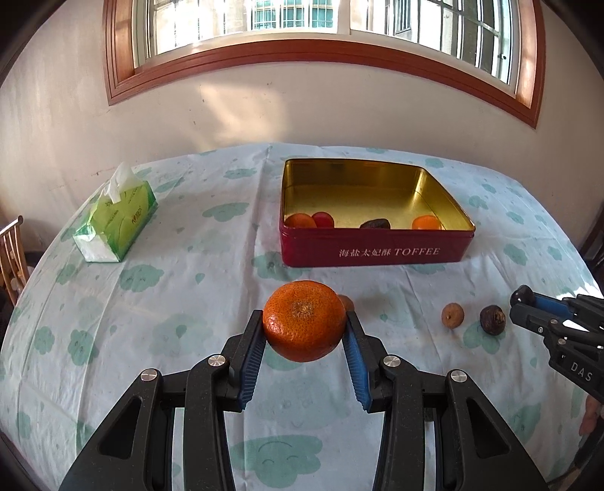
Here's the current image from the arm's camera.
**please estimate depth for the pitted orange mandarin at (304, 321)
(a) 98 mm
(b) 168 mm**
(a) 98 mm

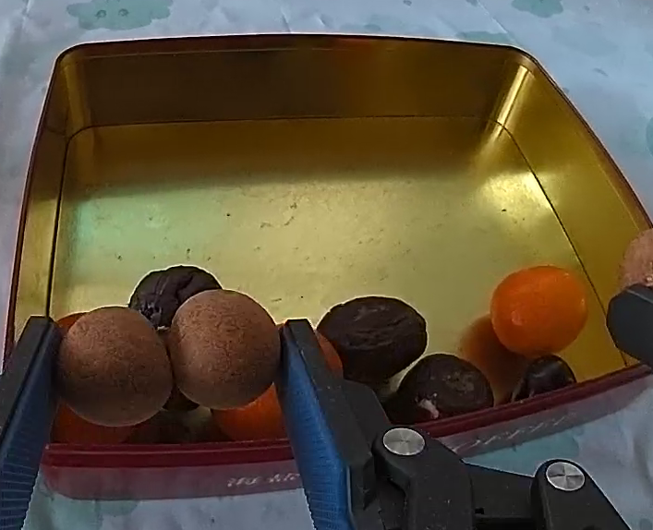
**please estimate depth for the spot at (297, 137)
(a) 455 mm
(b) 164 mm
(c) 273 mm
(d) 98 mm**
(c) 273 mm

